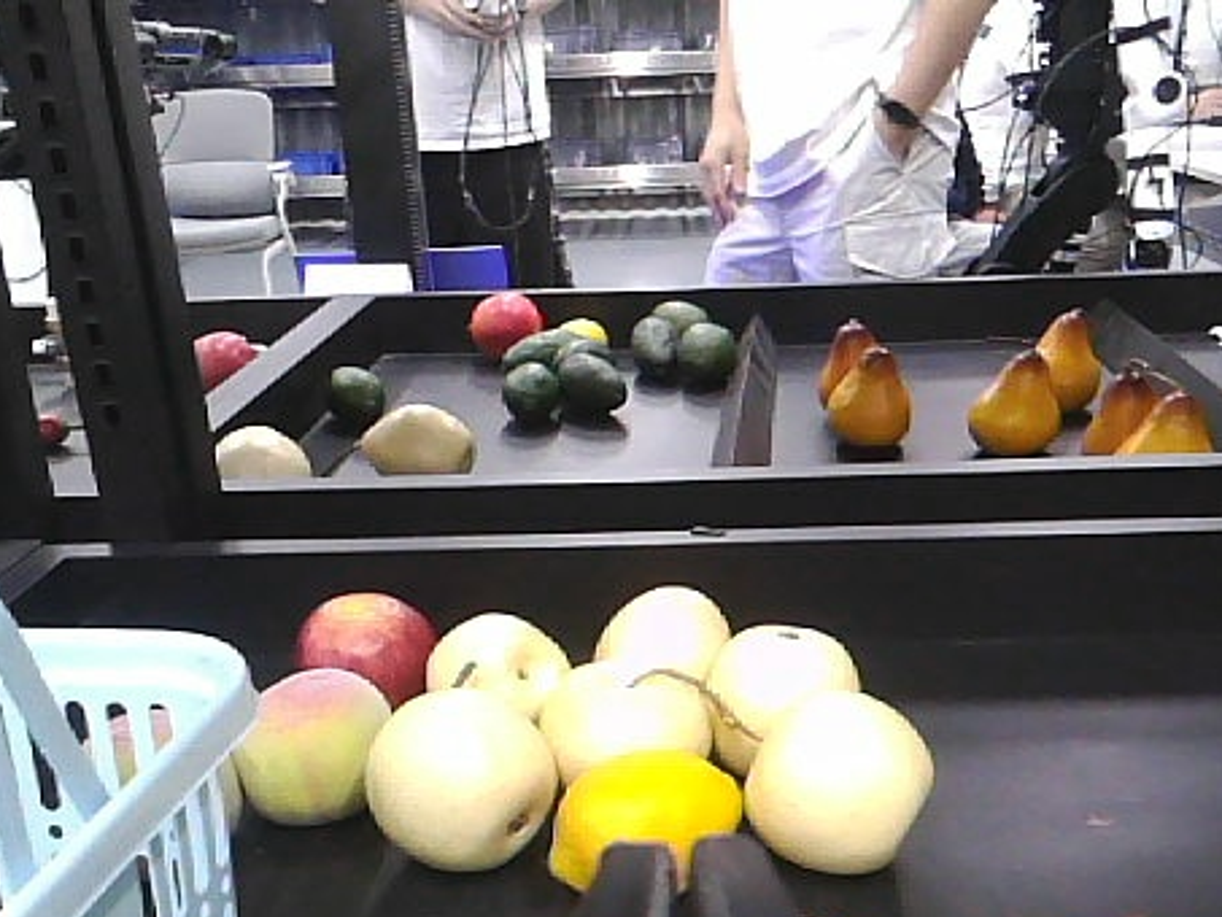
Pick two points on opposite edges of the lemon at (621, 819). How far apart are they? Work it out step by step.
True size ≈ 8.1 cm
Edge pixels: (557, 819), (740, 819)
Size in pixels = 740 − 557 = 183 px
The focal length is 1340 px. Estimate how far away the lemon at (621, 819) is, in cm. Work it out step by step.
Distance from the camera = focal length × true size ÷ size in pixels = 1340 × 8.1 ÷ 183 = 59.3 cm
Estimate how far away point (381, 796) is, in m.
0.601
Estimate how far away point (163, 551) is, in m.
0.835
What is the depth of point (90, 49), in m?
0.764
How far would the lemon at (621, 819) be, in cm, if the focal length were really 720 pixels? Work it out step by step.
Distance from the camera = focal length × true size ÷ size in pixels = 720 × 8.1 ÷ 183 = 31.9 cm
